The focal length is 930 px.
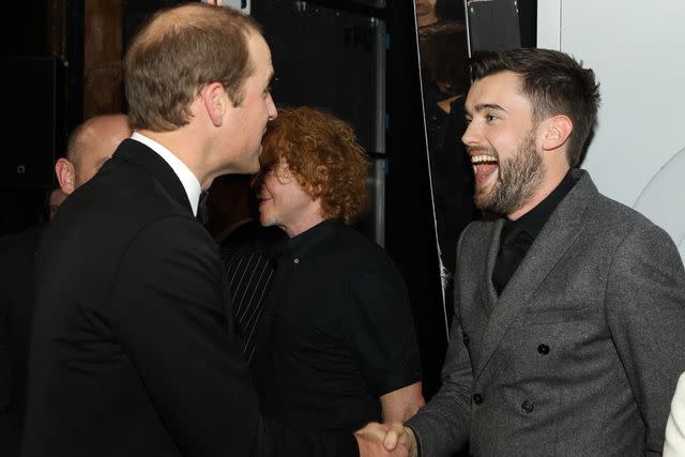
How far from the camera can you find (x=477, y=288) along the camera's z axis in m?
2.23

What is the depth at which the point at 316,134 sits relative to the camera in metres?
2.80

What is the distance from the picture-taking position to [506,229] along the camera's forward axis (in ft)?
7.32

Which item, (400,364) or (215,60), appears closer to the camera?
(215,60)

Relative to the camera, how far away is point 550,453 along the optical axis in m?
1.94

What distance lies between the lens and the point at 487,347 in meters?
2.06

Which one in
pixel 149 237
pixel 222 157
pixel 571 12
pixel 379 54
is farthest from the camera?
pixel 379 54

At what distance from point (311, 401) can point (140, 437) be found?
0.98 metres

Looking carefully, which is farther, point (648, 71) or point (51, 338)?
point (648, 71)

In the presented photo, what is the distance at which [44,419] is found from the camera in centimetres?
152

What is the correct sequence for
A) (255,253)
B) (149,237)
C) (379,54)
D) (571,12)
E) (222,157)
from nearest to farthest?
(149,237), (222,157), (571,12), (255,253), (379,54)

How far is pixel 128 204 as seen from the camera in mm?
1540

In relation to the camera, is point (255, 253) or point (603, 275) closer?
point (603, 275)

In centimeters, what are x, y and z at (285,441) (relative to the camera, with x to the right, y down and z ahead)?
(-11, 40, 174)

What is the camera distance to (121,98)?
451cm

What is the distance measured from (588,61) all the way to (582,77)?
7 centimetres

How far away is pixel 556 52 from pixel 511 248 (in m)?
0.46

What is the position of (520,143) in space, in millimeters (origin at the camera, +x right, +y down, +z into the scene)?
(412, -196, 2158)

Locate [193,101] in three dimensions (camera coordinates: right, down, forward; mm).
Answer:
(-281, -239, 1753)

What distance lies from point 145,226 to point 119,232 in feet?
0.14

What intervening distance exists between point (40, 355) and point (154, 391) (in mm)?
198

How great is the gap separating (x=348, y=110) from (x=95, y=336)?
2.23 m

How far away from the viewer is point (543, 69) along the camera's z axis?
2156 millimetres
